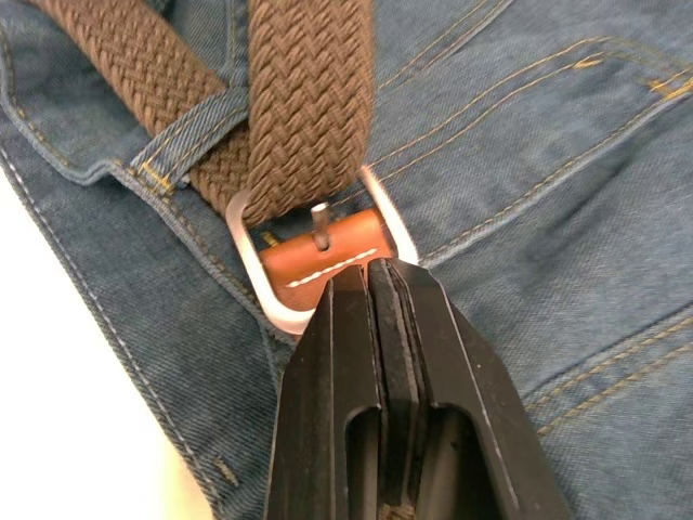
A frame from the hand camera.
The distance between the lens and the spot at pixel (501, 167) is 12 centimeters.
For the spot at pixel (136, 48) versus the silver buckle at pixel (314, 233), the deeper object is the spot at pixel (136, 48).
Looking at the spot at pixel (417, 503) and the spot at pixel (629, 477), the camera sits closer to the spot at pixel (417, 503).
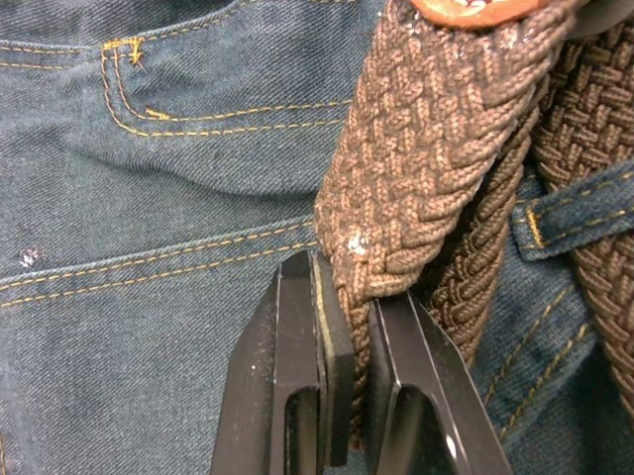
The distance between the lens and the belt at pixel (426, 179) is 7 centimeters.
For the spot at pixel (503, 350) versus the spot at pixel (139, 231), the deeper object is the spot at pixel (139, 231).
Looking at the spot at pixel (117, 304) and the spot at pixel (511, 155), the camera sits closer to the spot at pixel (511, 155).
